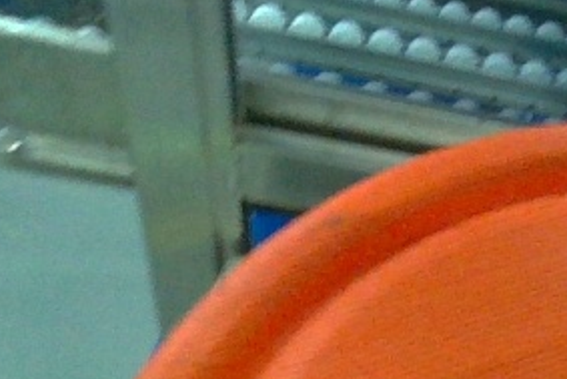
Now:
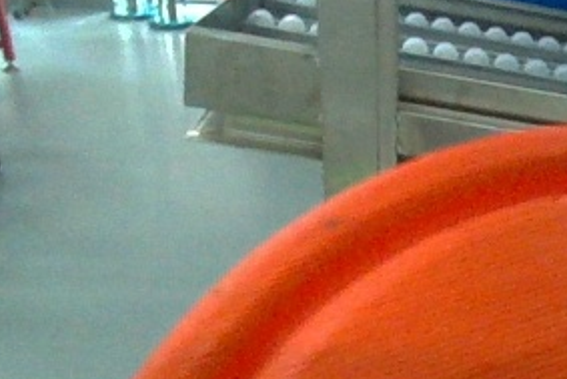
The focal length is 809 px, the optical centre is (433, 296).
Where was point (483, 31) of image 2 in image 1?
[406, 0]
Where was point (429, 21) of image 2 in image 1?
out of view
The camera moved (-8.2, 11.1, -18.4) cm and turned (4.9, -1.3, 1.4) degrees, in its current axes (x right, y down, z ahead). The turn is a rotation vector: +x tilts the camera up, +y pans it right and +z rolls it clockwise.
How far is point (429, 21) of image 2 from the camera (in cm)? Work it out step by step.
Same point in image 1: out of view, so can't triangulate
Estimated depth ≈ 110.3 cm
